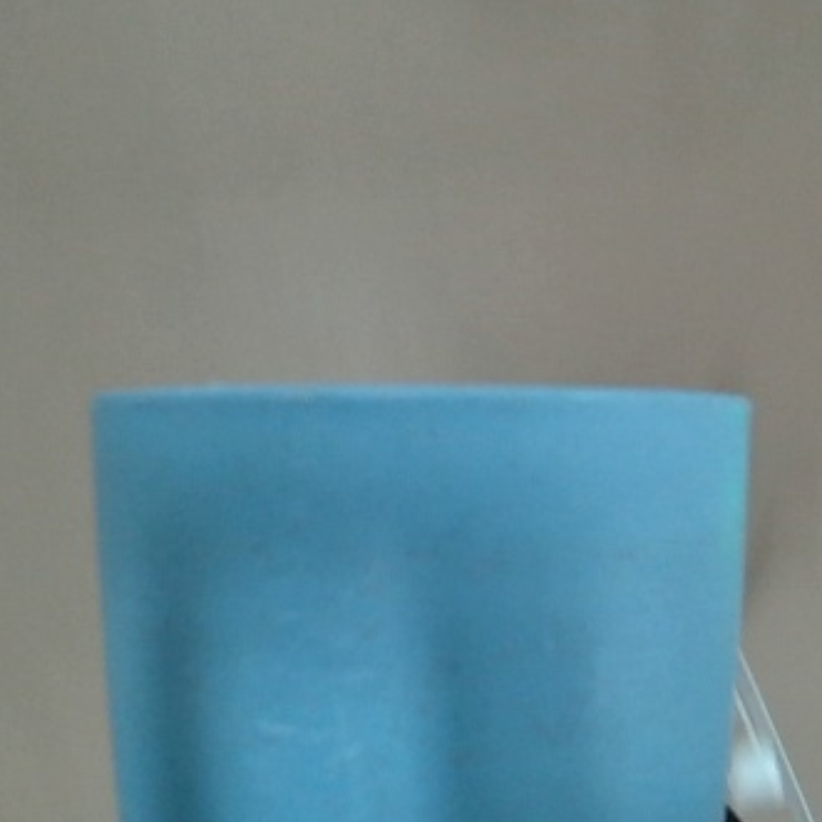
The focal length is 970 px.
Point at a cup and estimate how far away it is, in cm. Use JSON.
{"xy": [423, 624], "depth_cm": 8.6}
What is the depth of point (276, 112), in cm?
41.4
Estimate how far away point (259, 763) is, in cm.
8.8
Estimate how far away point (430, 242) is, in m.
0.448
